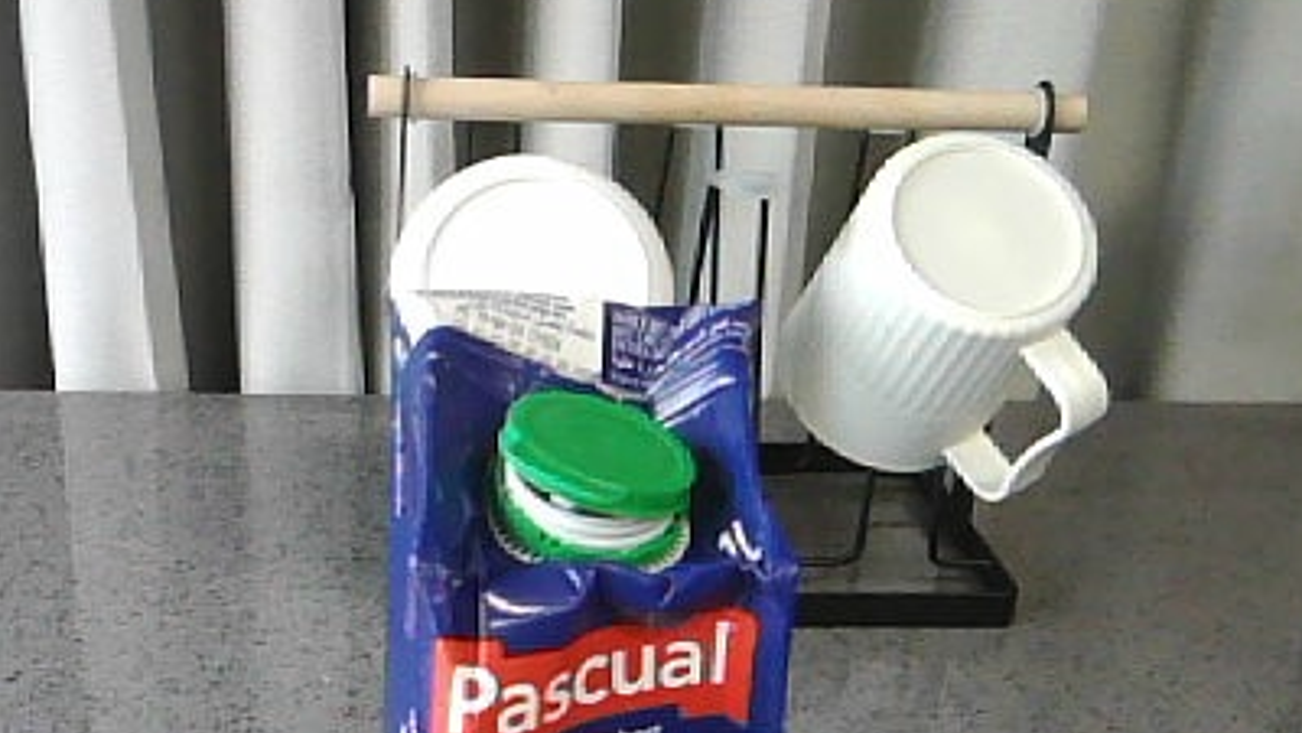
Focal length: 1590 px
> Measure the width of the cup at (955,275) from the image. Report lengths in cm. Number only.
9.8
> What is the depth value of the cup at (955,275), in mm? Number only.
490
